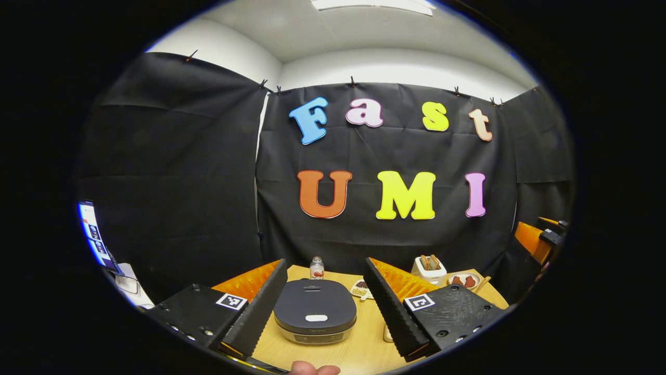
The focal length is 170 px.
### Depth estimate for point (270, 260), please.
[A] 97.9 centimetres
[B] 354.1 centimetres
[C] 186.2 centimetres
A

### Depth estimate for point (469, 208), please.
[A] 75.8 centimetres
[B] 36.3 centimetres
A

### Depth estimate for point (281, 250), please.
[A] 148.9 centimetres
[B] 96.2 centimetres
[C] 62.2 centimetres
B

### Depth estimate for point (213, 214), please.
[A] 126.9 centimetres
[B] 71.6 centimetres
B

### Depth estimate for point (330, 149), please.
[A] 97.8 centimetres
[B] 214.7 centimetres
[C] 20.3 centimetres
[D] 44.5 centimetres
A

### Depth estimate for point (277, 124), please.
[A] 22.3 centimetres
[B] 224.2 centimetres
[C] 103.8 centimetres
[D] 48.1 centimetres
C

